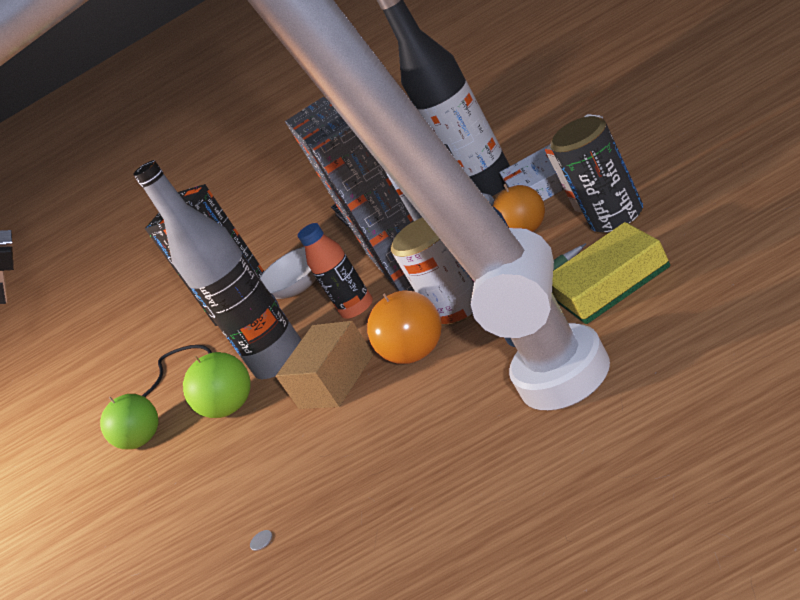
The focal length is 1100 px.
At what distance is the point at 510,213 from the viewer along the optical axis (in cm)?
131.8

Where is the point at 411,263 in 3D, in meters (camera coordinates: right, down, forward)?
(0.013, -0.041, 1.227)

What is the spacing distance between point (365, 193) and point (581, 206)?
0.255 metres

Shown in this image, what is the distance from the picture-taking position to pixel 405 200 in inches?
59.82

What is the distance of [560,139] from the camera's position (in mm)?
1227

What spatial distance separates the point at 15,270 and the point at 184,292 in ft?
2.326

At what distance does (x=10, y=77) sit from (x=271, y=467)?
2.862m

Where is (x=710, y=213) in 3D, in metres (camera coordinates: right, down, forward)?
(0.336, -0.094, 1.194)

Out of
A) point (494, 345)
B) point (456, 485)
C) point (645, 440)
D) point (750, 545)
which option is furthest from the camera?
point (494, 345)

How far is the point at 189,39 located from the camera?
3291mm

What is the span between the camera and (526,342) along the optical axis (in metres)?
1.034

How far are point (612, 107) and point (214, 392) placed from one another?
66.8 cm

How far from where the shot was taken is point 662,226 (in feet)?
4.001

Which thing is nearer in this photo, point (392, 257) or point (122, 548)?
point (122, 548)

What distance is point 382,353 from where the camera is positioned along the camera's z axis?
122.3 centimetres

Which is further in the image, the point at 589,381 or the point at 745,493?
the point at 589,381

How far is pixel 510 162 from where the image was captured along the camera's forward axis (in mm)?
1539
